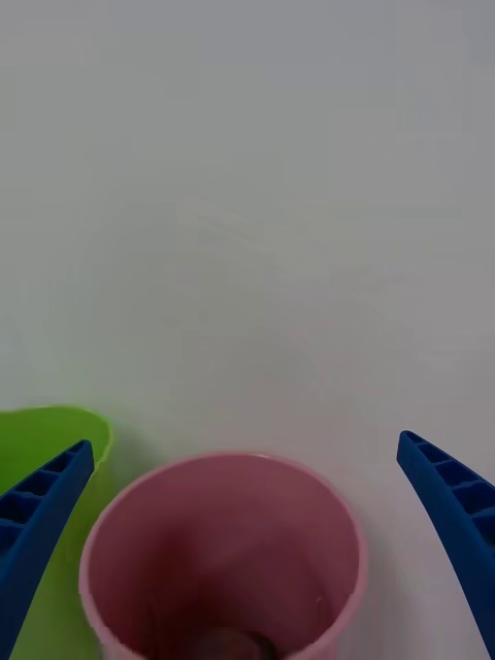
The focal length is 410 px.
**How much distance separates the camera from the pink bin at (x=221, y=546)? A rough figure will do. Spell it out.**
Three hundred thirty millimetres

**Checking: how far is the point at (x=297, y=205) from my camera right now? A rough figure will do. Spell it out.**
Two hundred seventy-six millimetres

**Is distance camera to the point at (x=316, y=418) smaller than 200 millimetres?**
Nope

**Between the pink bin at (x=221, y=546) and the point at (x=405, y=411), how far is it? A rough figure will do. Spell it out.**
One hundred eighty-four millimetres

**Please report the distance between the lens and the point at (x=405, y=411). A rough figure will do. Spell it out.**
Two hundred eighty-three millimetres

**camera distance: the point at (x=418, y=385) less than the point at (x=191, y=604)?**
Yep

